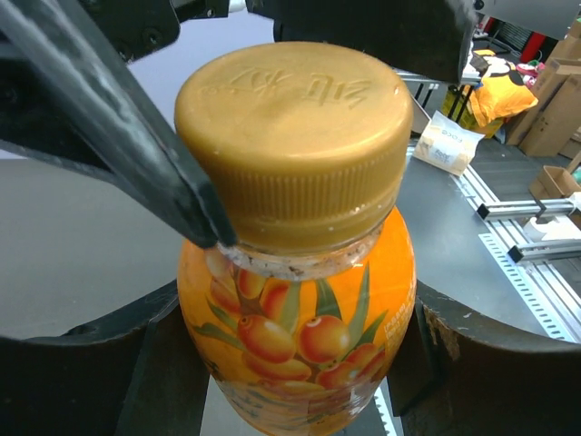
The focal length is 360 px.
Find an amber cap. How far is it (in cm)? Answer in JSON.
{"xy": [295, 127], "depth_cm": 5.7}
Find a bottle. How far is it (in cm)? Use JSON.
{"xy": [297, 312], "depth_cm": 7.5}
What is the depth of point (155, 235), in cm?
64.7
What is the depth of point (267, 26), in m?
0.692
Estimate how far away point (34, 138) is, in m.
0.074
